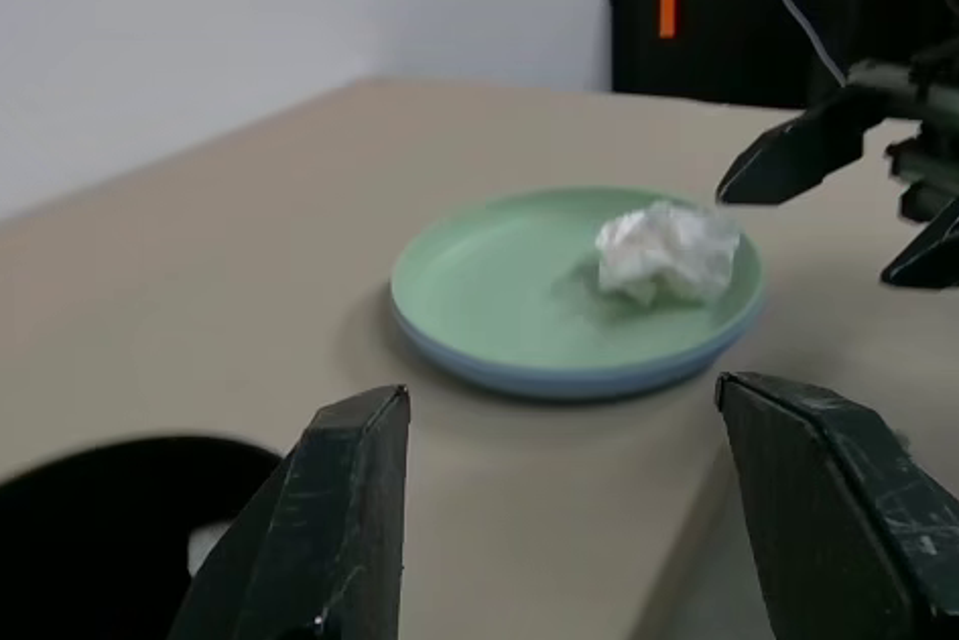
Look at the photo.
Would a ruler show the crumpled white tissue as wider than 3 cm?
Yes

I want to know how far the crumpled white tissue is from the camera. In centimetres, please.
38.4

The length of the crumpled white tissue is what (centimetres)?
6.5

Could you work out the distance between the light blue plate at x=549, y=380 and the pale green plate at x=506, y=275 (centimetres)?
13.0

